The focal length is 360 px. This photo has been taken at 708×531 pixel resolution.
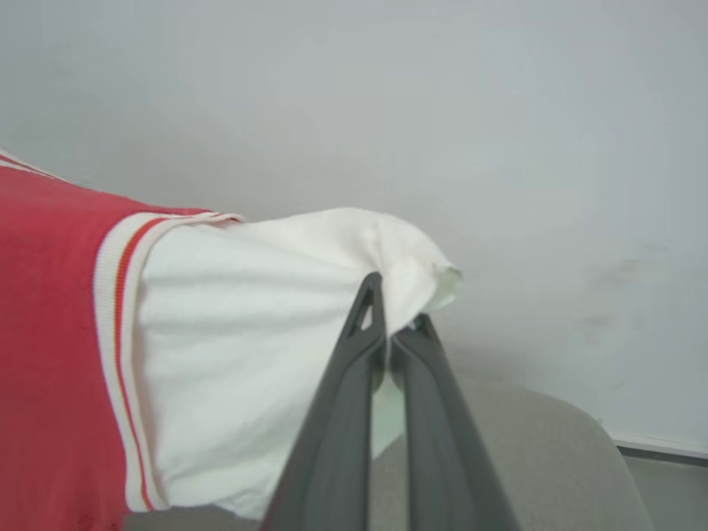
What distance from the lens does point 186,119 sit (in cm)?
42.5

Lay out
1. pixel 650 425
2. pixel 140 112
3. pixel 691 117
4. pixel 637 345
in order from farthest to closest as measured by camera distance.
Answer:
pixel 650 425 > pixel 637 345 > pixel 140 112 > pixel 691 117

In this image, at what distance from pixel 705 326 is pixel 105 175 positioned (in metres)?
0.90

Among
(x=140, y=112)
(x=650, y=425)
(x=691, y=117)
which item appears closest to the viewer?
(x=691, y=117)

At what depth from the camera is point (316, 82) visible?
1.253 feet

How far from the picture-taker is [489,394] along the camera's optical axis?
1.457 feet

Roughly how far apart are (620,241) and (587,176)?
112 mm

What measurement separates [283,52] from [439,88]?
0.542 feet

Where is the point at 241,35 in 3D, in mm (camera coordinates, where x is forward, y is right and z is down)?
(365, -114, -234)

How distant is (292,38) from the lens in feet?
1.18

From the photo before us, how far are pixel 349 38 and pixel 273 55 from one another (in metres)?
0.08

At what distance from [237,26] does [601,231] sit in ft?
1.59

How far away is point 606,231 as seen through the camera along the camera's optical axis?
1.424 feet

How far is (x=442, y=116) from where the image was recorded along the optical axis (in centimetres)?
38.4

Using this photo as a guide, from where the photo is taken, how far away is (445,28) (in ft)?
1.10

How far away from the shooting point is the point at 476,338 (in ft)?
1.90

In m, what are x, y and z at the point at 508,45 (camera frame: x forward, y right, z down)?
(0.336, 0.152, -0.218)

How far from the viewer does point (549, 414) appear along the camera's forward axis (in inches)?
16.91

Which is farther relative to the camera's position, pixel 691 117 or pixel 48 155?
pixel 48 155

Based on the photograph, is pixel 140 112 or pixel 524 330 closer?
pixel 140 112

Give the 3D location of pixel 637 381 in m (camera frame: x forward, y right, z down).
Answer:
(0.591, 0.505, 0.208)

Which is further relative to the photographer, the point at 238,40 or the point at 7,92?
the point at 7,92

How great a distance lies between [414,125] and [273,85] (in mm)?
157
